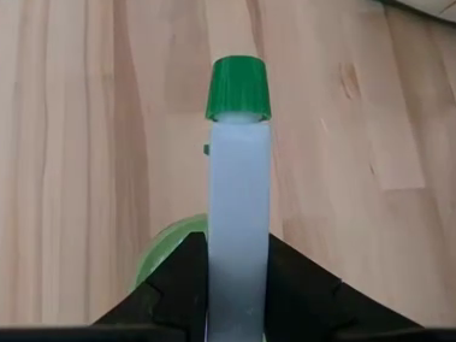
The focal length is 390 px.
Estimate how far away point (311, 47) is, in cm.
38.3
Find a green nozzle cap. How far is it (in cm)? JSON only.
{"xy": [237, 84], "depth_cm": 8.8}
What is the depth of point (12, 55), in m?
0.37
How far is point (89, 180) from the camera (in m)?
0.33
